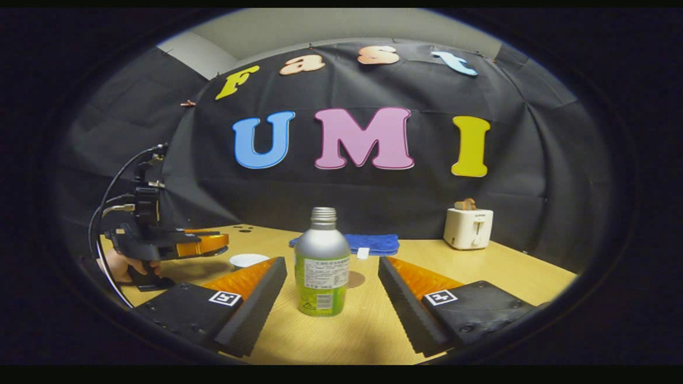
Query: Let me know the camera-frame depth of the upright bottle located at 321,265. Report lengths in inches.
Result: around 6.5 inches
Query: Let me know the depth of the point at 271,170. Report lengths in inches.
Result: around 29.2 inches
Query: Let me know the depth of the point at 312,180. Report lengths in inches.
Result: around 28.2 inches
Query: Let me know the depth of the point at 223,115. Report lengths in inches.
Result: around 27.5 inches
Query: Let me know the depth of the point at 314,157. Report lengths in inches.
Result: around 27.6 inches
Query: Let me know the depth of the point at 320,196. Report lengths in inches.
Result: around 28.4 inches
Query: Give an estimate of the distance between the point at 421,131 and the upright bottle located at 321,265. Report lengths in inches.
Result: around 25.0 inches
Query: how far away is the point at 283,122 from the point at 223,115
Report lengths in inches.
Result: around 13.9 inches
